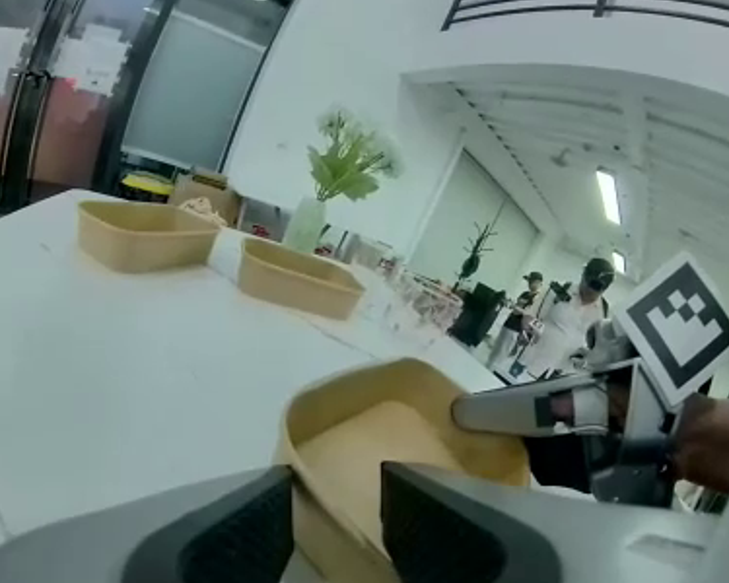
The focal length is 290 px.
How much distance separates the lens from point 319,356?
270 millimetres

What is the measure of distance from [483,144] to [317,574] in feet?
14.32

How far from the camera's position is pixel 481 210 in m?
4.18

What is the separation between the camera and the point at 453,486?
8.4cm

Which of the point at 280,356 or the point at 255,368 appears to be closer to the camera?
the point at 255,368

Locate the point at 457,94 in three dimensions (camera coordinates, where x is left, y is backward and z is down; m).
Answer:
(-1.100, -3.077, -2.280)

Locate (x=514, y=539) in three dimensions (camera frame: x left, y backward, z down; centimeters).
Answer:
(-3.7, -5.2, 5.7)

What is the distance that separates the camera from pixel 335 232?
9.043 ft

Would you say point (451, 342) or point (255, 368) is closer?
point (255, 368)

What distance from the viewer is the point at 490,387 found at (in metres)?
0.40

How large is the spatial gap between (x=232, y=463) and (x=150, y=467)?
0.04m

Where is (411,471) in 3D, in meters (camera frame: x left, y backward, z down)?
(-0.019, -0.097, 0.066)

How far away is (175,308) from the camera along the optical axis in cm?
22.9

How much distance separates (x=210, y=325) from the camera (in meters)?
0.23

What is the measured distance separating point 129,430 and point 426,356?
0.35 meters

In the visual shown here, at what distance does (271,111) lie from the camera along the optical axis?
7.296ft

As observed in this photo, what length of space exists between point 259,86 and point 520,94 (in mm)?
2353

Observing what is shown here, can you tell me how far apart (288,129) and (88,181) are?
5.805ft

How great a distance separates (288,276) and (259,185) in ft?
7.91

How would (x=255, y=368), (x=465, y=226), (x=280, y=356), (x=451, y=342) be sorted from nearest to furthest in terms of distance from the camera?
(x=255, y=368) < (x=280, y=356) < (x=451, y=342) < (x=465, y=226)

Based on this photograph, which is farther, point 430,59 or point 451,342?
point 430,59

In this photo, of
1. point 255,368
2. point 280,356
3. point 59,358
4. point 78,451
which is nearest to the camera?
point 78,451

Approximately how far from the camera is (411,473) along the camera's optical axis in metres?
0.10
